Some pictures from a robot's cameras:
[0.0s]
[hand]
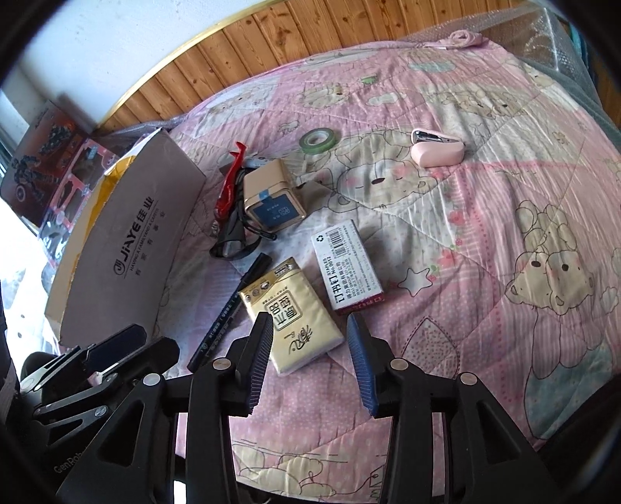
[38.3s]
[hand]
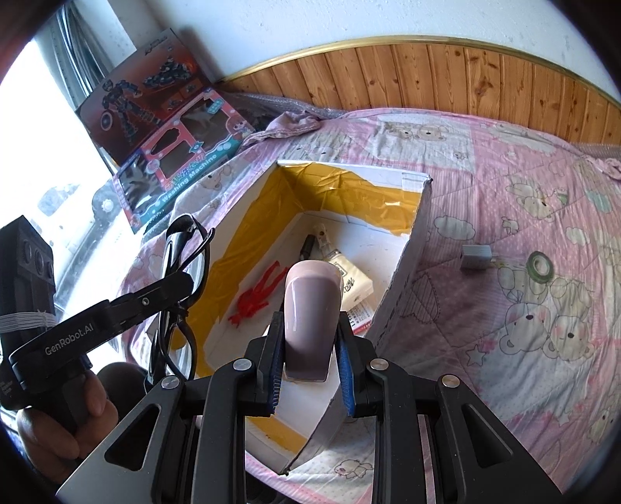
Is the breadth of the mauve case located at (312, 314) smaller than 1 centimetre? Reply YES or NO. NO
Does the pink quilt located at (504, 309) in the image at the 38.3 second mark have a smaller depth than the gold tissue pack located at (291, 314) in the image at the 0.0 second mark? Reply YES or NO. NO
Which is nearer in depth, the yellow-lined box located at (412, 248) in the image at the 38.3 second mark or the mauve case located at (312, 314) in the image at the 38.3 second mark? the mauve case
